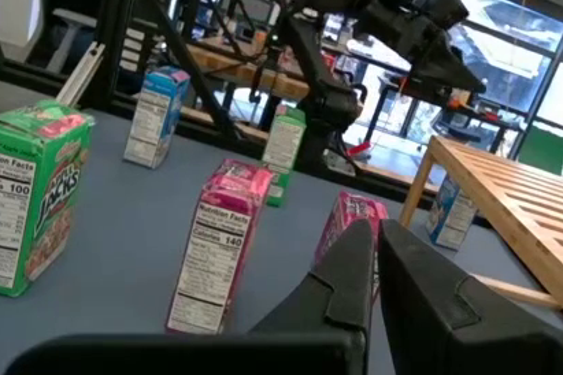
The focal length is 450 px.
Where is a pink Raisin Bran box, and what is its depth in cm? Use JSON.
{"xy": [236, 188], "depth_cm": 30.0}
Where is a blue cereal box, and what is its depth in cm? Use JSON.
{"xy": [166, 85], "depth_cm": 54.7}
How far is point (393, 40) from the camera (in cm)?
62.5
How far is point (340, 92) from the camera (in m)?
0.734
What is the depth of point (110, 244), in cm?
40.0
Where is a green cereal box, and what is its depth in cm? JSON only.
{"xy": [34, 140], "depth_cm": 27.2}
